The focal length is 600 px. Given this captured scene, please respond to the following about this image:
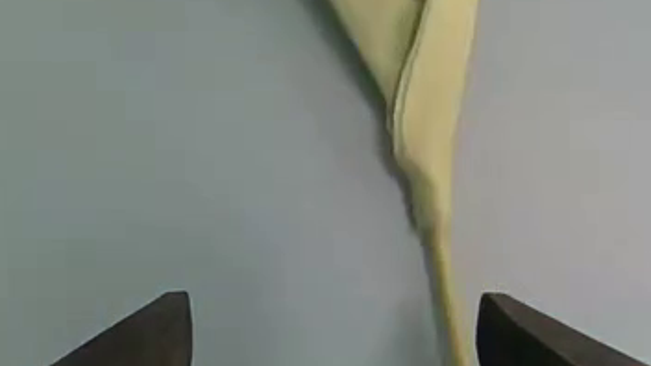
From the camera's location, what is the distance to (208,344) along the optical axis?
0.143 meters

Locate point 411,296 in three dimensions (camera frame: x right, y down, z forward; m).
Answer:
(0.020, 0.027, 0.144)

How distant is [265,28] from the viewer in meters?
0.156

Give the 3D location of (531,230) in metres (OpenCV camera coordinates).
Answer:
(0.049, 0.011, 0.146)

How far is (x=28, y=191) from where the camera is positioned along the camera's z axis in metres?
0.151

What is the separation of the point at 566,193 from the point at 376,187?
0.148ft

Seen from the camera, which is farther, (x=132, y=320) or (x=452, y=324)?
(x=452, y=324)

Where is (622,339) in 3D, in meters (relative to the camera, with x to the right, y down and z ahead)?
(0.068, 0.036, 0.141)

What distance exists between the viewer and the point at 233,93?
0.504ft

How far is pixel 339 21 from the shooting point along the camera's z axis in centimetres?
15.4

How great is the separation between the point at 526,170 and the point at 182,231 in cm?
8.5

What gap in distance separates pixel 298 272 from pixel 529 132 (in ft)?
0.216

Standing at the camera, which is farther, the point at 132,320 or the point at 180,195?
the point at 180,195

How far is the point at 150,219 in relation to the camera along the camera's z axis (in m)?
0.149

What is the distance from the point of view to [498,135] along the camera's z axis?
0.487ft

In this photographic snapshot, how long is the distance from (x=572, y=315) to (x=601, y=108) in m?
0.050

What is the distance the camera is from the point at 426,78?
0.461ft

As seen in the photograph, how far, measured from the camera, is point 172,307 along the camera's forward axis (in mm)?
93

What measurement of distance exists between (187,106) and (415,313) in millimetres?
77

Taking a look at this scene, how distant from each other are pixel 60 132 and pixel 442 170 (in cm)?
9.8

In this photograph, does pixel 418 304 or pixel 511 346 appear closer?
pixel 511 346
